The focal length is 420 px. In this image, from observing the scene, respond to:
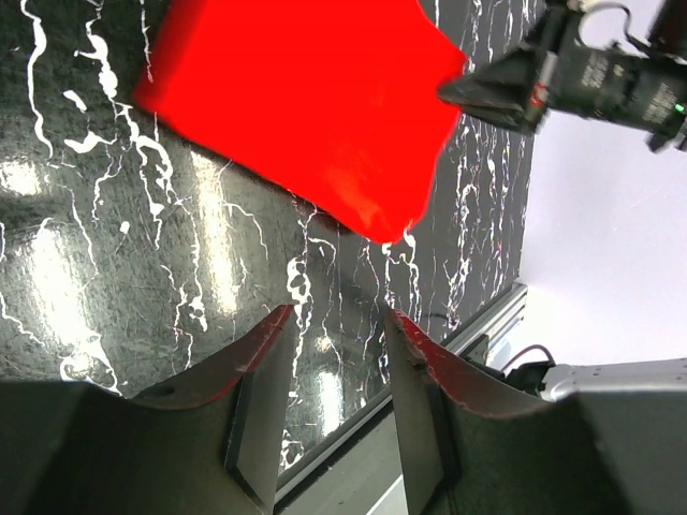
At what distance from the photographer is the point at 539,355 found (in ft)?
2.889

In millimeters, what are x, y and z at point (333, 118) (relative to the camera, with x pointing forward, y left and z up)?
(311, 9, 106)

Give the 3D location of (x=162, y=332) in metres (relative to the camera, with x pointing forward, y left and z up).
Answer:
(0.267, 0.117, -0.045)

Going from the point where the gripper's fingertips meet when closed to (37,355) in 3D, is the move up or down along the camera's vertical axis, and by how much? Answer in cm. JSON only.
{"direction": "down", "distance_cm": 3.0}

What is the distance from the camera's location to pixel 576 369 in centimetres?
53.1

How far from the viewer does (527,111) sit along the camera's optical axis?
0.358 meters

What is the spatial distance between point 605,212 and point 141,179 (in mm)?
755

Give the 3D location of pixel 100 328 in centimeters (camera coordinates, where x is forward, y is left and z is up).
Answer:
(23.7, 14.0, -3.9)

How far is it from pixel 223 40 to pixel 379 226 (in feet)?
0.652

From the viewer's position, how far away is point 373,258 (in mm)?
429

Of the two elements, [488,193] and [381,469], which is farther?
[488,193]

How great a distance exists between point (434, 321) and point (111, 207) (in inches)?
17.21

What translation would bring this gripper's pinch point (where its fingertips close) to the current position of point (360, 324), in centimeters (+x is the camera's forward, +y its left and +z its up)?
(28.6, -1.7, -4.6)

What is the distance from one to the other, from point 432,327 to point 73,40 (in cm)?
48.6

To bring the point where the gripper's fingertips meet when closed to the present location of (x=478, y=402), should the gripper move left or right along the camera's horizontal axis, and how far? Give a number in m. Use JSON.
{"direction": "right", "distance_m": 0.023}

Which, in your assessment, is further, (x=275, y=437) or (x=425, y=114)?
(x=425, y=114)

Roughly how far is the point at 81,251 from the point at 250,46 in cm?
15.3

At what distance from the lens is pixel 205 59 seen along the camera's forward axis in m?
0.233

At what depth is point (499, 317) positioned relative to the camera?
77.2 centimetres

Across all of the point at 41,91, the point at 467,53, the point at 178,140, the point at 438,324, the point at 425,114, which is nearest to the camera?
the point at 41,91

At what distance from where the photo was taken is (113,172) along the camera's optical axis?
226 millimetres

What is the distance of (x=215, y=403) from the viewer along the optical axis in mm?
62

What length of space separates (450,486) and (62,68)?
0.241m

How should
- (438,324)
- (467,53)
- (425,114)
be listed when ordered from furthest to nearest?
(438,324) > (467,53) > (425,114)

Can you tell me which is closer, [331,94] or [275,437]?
[275,437]

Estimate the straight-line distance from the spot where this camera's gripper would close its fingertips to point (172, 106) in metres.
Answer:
0.163

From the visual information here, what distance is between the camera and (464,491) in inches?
2.39
